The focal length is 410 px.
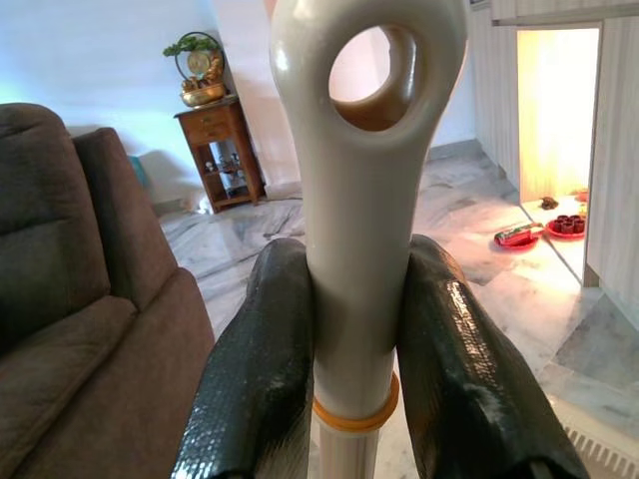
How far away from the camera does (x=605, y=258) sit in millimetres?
1200

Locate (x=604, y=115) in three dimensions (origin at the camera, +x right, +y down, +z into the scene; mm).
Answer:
(748, -330, 1085)

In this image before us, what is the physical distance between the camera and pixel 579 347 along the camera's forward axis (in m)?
1.152

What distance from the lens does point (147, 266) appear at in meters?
0.971

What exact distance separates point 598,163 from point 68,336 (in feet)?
4.545

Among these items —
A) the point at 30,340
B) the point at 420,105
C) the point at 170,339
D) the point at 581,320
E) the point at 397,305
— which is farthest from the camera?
the point at 581,320

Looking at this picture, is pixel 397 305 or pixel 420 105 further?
pixel 397 305

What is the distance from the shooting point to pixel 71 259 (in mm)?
823

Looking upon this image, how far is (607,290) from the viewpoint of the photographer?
4.088 ft

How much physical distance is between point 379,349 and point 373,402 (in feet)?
0.070

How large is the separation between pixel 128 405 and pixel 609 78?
1366 millimetres

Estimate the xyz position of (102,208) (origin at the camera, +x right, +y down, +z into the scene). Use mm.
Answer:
(-483, -68, 890)

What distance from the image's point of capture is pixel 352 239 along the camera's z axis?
0.237ft

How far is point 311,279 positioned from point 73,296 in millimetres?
910

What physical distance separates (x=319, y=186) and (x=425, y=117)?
20mm

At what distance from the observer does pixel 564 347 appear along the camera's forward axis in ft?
3.817

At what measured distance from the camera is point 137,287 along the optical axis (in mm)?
929

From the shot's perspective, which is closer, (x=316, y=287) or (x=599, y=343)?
(x=316, y=287)

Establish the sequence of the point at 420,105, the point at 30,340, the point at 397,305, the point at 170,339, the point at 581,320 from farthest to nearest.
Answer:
1. the point at 581,320
2. the point at 170,339
3. the point at 30,340
4. the point at 397,305
5. the point at 420,105

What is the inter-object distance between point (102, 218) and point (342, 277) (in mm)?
948

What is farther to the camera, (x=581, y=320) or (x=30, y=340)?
(x=581, y=320)

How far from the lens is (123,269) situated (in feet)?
2.991

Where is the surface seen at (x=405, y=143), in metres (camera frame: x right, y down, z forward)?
(0.013, -0.015, 0.065)
